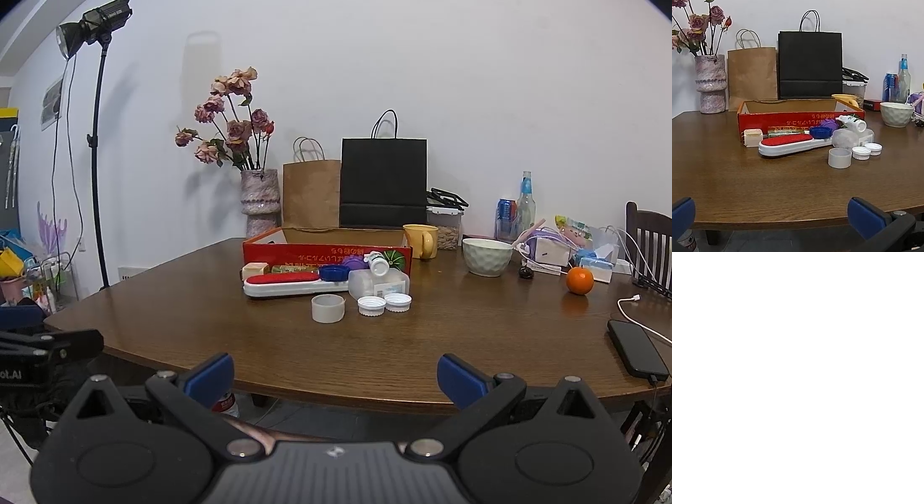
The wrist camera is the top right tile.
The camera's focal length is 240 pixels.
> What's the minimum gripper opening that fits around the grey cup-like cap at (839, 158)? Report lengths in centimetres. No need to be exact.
I'd put it at 4 cm.
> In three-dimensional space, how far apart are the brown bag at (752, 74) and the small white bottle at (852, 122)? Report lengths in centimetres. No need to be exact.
Looks like 57 cm.
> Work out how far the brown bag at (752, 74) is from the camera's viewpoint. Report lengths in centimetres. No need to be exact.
The brown bag at (752, 74) sits about 96 cm away.
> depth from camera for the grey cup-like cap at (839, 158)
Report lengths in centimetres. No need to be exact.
Roughly 44 cm.
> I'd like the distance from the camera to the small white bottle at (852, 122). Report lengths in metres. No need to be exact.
Its depth is about 0.51 m.
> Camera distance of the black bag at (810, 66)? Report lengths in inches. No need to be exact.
It's roughly 36 in from the lens.
